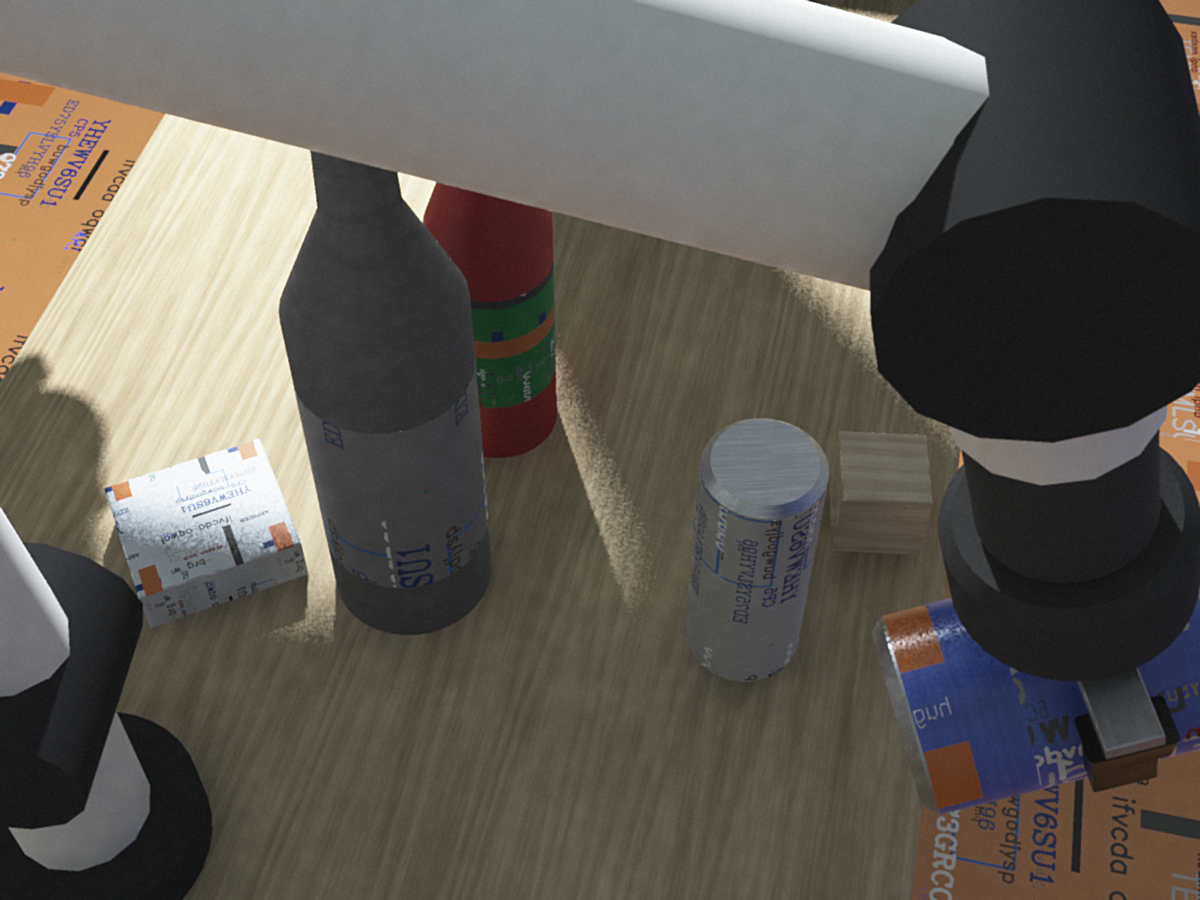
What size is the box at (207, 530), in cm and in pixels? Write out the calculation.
Real size ≈ 7.8 cm
Endpoints: (126, 558), (285, 505)
Size in pixels = √((285 − 126)² + (558 − 505)²) = 168 px
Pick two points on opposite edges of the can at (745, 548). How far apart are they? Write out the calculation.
Real size ≈ 5.1 cm
Endpoints: (693, 541), (813, 558)
Size in pixels = √((813 − 693)² + (558 − 541)²) = 121 px
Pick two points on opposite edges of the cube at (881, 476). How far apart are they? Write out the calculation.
Real size ≈ 5.9 cm
Endpoints: (878, 552), (883, 433)
Size in pixels = √((883 − 878)² + (552 − 433)²) = 119 px
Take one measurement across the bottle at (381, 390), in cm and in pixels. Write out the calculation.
Real size ≈ 7.3 cm
Endpoints: (296, 398), (476, 383)
Size in pixels = √((476 − 296)² + (398 − 383)²) = 181 px
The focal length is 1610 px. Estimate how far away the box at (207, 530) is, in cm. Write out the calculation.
Distance = focal length × real size / size in pixels = 1610 × 7.8 / 168 = 74.8 cm
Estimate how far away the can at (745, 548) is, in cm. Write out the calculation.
Distance = focal length × real size / size in pixels = 1610 × 5.1 / 121 = 67.9 cm
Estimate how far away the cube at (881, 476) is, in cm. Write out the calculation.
Distance = focal length × real size / size in pixels = 1610 × 5.9 / 119 = 79.8 cm
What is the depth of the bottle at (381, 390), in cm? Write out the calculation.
Distance = focal length × real size / size in pixels = 1610 × 7.3 / 181 = 64.9 cm
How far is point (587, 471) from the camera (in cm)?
82.5
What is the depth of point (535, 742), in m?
0.73
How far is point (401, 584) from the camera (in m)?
0.73
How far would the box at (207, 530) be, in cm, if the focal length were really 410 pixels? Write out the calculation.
Distance = focal length × real size / size in pixels = 410 × 7.8 / 168 = 19.0 cm
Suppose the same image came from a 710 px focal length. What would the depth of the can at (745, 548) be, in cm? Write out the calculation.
Distance = focal length × real size / size in pixels = 710 × 5.1 / 121 = 29.9 cm
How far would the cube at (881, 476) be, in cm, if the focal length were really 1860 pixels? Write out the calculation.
Distance = focal length × real size / size in pixels = 1860 × 5.9 / 119 = 92.2 cm
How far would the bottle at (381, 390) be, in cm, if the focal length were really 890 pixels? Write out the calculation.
Distance = focal length × real size / size in pixels = 890 × 7.3 / 181 = 35.9 cm
